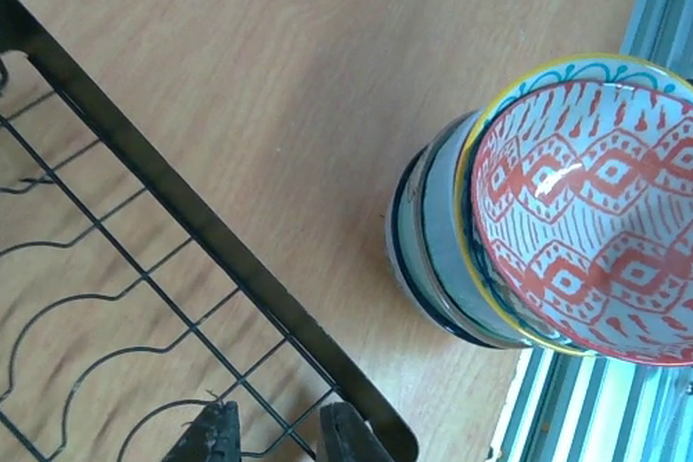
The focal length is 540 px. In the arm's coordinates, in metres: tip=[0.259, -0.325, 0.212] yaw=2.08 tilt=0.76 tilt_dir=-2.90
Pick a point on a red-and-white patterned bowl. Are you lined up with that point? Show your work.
Red-and-white patterned bowl: at (598, 185)
Going straight down, the gripper lands at: (184, 404)
Gap right in the image ≈ 0.174 m
Gap up in the image ≈ 0.100 m
Image right, in the arm's axes = (cos(yaw), sin(yaw)) = (cos(2.08), sin(2.08)) = (-0.487, 0.873)
Image up, in the arm's axes = (-sin(yaw), cos(yaw)) = (-0.873, -0.487)
Move = gap right · image right + gap up · image up = 0.174 · (-0.487, 0.873) + 0.100 · (-0.873, -0.487) = (-0.172, 0.103) m
Goal = tip + move = (0.259, -0.325) + (-0.172, 0.103) = (0.087, -0.222) m
Distance to move = √((-0.172)² + 0.103²) = 0.200 m
Lined up (within 0.02 m)? 0.200 ≥ 0.02, so no
